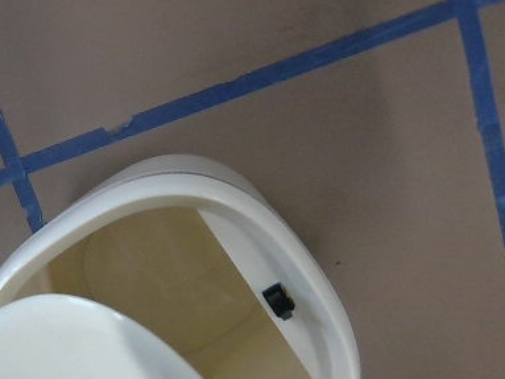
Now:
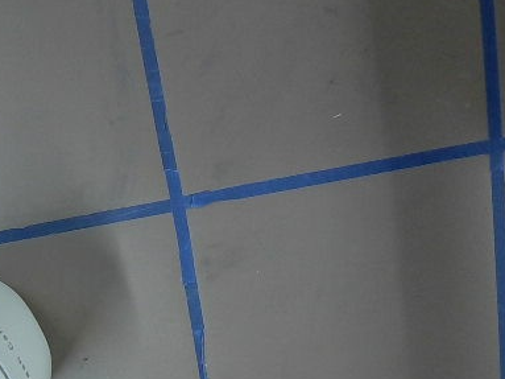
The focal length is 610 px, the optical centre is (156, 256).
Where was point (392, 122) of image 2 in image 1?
out of view
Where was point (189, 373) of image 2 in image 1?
[492, 262]
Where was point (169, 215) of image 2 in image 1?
[452, 24]
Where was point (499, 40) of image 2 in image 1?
out of view
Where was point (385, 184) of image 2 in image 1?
out of view
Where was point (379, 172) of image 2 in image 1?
out of view
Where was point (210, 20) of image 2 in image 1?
out of view
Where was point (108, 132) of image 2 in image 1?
out of view
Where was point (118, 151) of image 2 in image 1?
out of view
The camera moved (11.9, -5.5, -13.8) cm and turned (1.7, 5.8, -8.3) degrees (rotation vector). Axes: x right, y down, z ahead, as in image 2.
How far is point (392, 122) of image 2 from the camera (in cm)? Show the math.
Same point in image 1: out of view, so can't triangulate
Estimated depth ≈ 43.7 cm
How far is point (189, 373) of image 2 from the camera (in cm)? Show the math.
Same point in image 1: (492, 262)
Lens distortion: small
Without the rotation = (492, 262) rotated by (-1.7, -5.8, 8.3) degrees = (411, 321)
Shift in x = 411 − 189 = 222 px
Pixels from centre = 411 − 156 = 255 px
Depth = (focal length × move right − pixels from centre × move ahead) ÷ shift = (610 × 11.9 − 255 × (-13.8)) ÷ 222 = (7259 − (-3519)) ÷ 222 = 10778 ÷ 222 = 48.5 cm
